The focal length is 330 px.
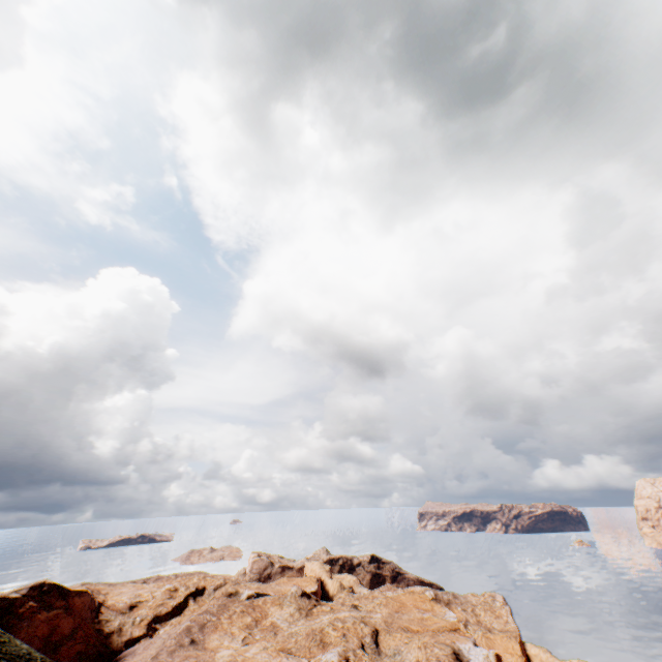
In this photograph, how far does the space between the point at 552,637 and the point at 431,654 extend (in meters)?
52.0

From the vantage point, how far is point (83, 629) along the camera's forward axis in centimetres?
4022

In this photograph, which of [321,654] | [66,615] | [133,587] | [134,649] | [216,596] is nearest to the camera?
[321,654]

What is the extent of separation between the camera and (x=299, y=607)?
4981cm

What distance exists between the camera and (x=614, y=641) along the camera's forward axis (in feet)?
200

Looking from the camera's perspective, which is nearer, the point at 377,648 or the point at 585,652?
the point at 377,648

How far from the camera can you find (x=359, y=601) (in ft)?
181

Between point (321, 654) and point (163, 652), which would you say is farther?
point (163, 652)

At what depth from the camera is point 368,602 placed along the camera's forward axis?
5100cm

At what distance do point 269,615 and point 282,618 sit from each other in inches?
86.7

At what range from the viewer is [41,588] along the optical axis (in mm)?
38094

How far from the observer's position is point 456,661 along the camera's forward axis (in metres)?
31.3

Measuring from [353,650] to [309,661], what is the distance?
176 inches

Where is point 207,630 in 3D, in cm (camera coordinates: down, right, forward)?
(3740, -1544, 4134)

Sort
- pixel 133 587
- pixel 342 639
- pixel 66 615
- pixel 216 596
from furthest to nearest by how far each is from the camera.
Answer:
pixel 133 587
pixel 216 596
pixel 66 615
pixel 342 639

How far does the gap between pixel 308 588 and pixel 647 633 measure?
65.9 m

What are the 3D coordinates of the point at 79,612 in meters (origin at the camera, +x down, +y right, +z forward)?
(35.21, -31.46, 41.34)

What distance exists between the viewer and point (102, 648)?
41219 mm

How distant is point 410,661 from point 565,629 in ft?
189

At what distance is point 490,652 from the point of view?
32.0 meters

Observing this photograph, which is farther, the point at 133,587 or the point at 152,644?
the point at 133,587

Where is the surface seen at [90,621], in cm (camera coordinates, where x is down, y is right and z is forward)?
(3901, -3233, 4450)

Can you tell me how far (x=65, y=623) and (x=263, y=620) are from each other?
2370 cm
